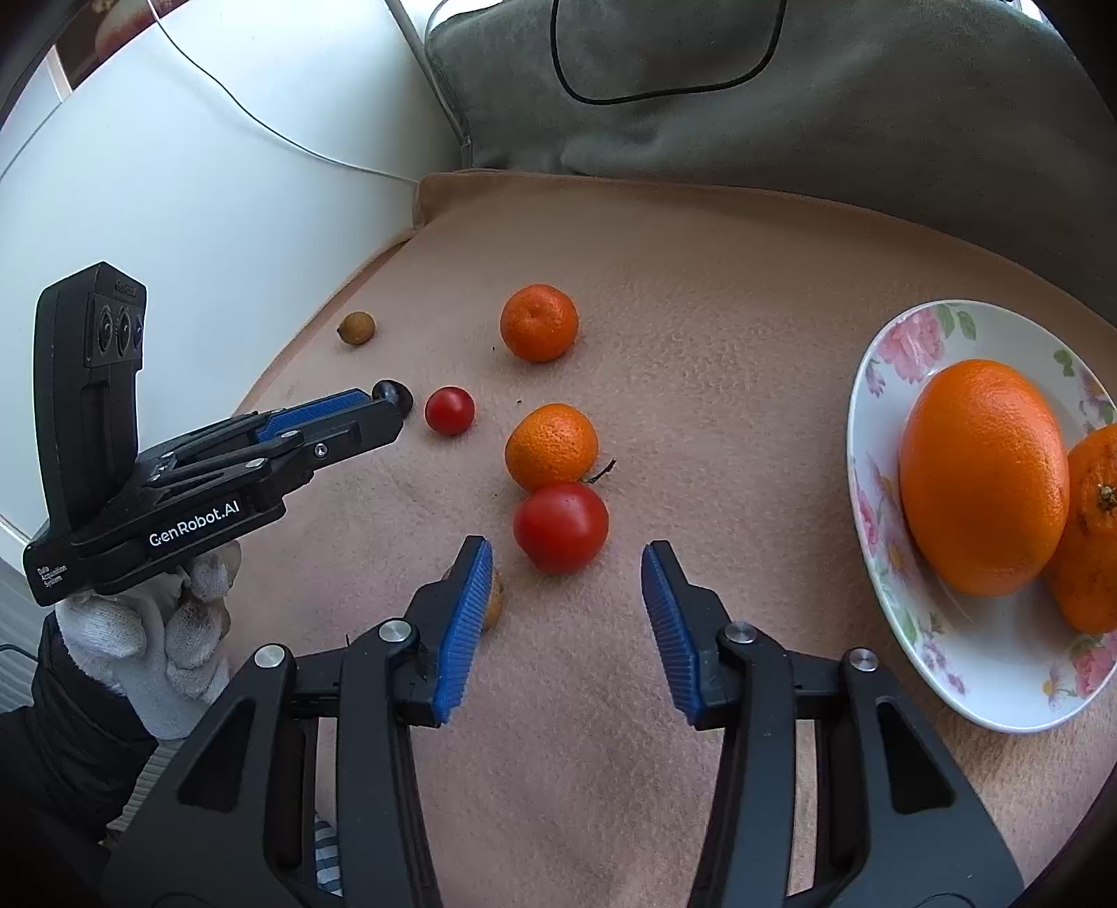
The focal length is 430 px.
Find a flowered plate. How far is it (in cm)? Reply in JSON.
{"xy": [907, 336], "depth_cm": 13.2}
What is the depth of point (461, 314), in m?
0.281
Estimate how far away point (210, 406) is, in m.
0.304
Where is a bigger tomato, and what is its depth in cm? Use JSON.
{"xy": [560, 528], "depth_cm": 14.2}
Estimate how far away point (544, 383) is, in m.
0.220
